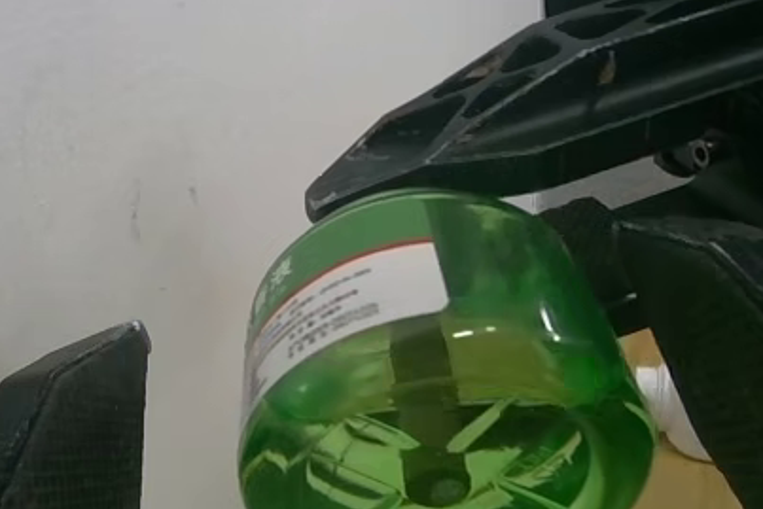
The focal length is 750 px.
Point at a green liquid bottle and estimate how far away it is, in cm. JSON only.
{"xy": [449, 432], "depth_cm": 9.4}
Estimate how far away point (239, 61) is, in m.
0.276
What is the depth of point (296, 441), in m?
0.094
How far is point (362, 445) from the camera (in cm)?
9.6
